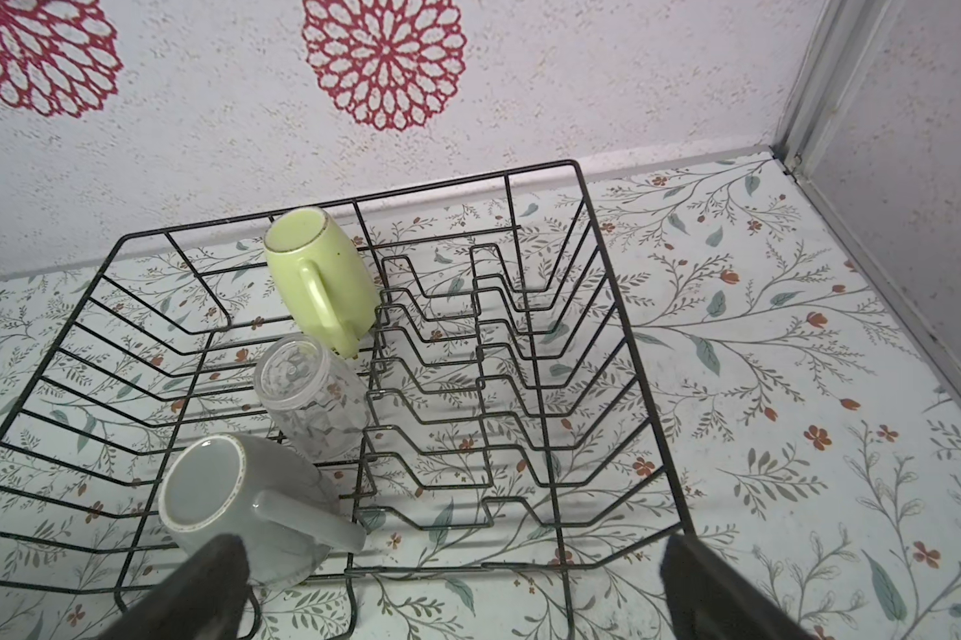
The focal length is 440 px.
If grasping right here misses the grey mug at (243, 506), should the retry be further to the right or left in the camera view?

left

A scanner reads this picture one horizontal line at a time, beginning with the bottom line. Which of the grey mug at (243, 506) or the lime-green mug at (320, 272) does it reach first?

the grey mug

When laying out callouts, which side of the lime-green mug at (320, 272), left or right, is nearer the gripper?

right

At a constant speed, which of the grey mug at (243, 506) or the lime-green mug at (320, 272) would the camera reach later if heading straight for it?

the lime-green mug

